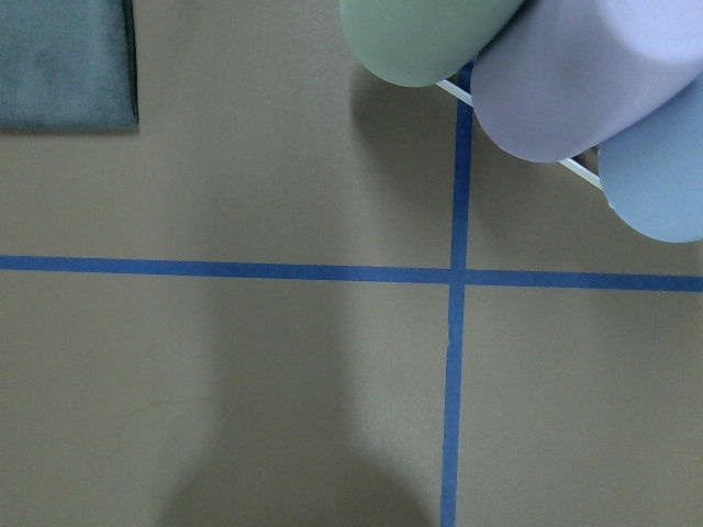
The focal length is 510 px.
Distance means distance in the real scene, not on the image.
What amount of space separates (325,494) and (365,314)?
0.127m

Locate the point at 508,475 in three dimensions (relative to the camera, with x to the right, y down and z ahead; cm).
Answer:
(10.3, 14.2, 33.6)

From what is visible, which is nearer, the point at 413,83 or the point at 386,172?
the point at 413,83

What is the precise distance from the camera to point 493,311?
0.331 meters

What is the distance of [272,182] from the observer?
13.32 inches

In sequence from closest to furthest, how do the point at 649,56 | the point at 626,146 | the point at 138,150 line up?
the point at 649,56 < the point at 626,146 < the point at 138,150

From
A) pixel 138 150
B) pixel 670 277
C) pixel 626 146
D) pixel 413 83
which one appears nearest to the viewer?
pixel 626 146

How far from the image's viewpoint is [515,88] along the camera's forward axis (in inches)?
8.64

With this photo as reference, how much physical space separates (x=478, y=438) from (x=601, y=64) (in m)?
0.245

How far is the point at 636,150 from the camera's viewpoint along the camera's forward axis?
230 mm

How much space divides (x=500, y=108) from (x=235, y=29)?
19.3 cm

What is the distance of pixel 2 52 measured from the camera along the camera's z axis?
33.8 centimetres

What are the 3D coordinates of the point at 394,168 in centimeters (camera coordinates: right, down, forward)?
(2.7, -6.1, 33.1)

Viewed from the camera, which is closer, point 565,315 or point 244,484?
point 565,315

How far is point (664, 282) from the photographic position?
32.1 cm

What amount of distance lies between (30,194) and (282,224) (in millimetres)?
180

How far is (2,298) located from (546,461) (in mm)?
390

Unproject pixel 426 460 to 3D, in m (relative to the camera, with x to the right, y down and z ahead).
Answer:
(0.049, 0.133, 0.340)

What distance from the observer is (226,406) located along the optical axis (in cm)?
34.9

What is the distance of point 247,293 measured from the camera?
34.4 centimetres

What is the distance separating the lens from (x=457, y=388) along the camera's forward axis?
33.6 centimetres

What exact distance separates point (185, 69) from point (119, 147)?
0.069 m

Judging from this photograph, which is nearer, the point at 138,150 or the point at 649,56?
the point at 649,56
